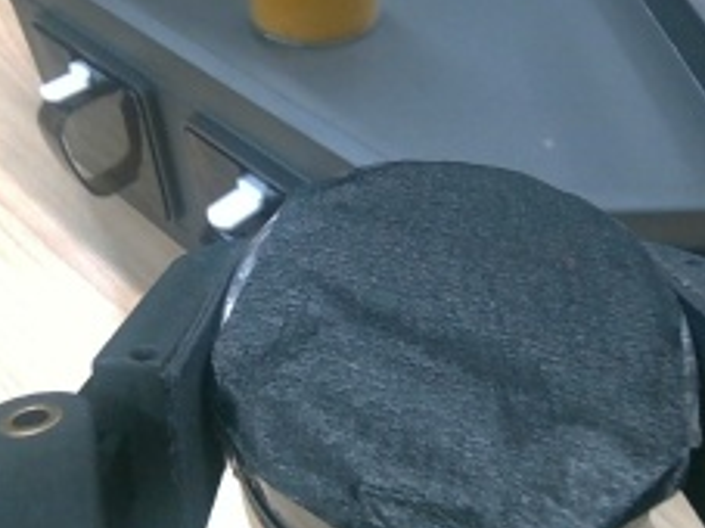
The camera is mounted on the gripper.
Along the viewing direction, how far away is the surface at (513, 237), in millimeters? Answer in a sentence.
The photo places the surface at (513, 237) at a depth of 84 millimeters.
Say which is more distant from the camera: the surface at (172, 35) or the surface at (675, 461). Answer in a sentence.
Seen from the camera, of the surface at (172, 35) and the surface at (675, 461) the further one is the surface at (172, 35).
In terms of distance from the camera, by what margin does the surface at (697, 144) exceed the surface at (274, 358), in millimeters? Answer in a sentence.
How much farther the surface at (697, 144) is than the surface at (274, 358) from the camera: 193 millimeters.
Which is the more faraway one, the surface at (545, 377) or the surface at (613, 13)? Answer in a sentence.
Between the surface at (545, 377) and the surface at (613, 13), the more distant from the lens is the surface at (613, 13).
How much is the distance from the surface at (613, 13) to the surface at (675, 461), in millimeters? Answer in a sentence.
The surface at (613, 13) and the surface at (675, 461) are 318 millimeters apart.
